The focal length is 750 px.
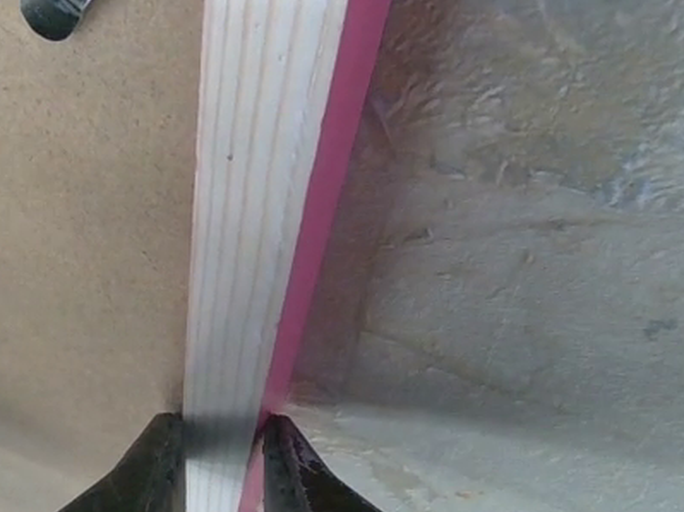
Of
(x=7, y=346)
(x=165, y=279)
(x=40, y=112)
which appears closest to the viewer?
(x=40, y=112)

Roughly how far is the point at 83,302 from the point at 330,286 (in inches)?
2.55

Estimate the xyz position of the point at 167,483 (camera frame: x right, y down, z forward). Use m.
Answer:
(-0.024, 0.031, 0.097)

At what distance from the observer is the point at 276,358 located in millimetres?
126

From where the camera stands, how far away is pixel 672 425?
0.120 m

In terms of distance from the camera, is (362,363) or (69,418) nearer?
(362,363)

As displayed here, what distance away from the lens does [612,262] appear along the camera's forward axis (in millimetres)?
103

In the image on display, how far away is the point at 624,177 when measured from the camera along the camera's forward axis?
0.094 m

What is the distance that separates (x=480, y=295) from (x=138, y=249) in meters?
0.064

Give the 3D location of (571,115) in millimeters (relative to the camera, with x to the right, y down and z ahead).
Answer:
(26, -16, 91)

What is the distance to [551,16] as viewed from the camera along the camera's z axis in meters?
0.084

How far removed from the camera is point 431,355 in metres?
0.129

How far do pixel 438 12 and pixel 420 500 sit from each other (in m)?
0.110

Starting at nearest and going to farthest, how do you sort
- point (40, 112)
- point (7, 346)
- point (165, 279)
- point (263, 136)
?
point (263, 136), point (40, 112), point (165, 279), point (7, 346)

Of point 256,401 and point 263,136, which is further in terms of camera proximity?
point 256,401

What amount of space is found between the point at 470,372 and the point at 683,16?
0.066 metres

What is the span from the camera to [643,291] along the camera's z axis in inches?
4.13

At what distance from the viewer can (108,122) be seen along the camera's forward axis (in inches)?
4.64

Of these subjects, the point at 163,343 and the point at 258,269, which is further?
the point at 163,343

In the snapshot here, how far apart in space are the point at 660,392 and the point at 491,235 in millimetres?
36

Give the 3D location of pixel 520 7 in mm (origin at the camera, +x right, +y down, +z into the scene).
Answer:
(19, -27, 85)

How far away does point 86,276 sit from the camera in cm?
15.1

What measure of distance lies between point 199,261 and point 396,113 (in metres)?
0.038
